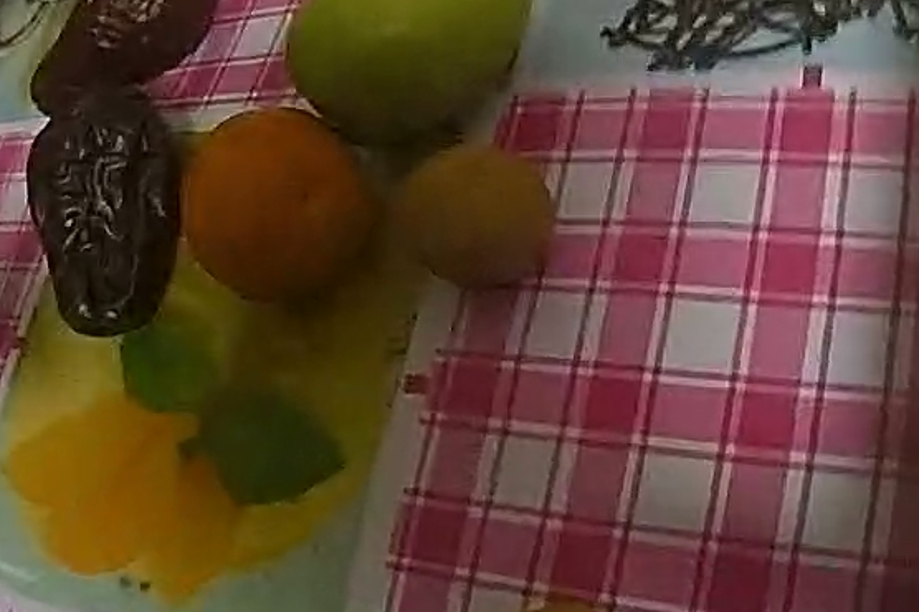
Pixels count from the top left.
Between the small yellow-green round fruit at pixel (476, 215) and the dark date at pixel (99, 162), the object deeper in the scene is the dark date.
The small yellow-green round fruit at pixel (476, 215) has a width of 2.6 cm.
